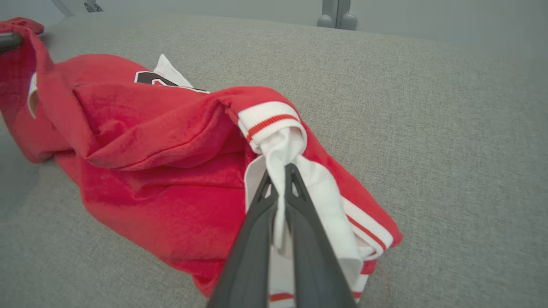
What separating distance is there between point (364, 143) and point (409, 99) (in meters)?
0.07

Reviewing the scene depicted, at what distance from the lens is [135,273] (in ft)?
0.46

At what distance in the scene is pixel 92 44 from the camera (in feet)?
1.05

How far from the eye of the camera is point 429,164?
157 millimetres

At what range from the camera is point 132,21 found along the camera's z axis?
353 mm

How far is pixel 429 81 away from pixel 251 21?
0.25 metres

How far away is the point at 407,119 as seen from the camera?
0.590 ft

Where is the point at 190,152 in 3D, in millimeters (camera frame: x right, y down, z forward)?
(-45, 0, 113)

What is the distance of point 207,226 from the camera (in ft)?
0.39

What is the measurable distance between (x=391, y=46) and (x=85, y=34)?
19.15 inches

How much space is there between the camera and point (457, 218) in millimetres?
136

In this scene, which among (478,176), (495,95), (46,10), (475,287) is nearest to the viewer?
(475,287)

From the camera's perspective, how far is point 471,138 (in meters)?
0.17

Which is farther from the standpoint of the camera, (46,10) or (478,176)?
(46,10)

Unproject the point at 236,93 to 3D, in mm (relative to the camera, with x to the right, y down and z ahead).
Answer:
(-18, -29, 102)

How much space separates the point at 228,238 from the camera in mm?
116

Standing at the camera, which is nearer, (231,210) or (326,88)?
(231,210)

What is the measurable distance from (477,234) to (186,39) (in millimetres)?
370

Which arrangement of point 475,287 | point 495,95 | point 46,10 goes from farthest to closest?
1. point 46,10
2. point 495,95
3. point 475,287

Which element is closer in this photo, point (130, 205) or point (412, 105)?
point (130, 205)

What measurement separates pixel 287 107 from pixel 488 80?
236 mm

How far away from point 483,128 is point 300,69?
17.3 centimetres

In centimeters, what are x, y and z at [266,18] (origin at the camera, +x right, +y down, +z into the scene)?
(-2.0, -38.6, 59.7)
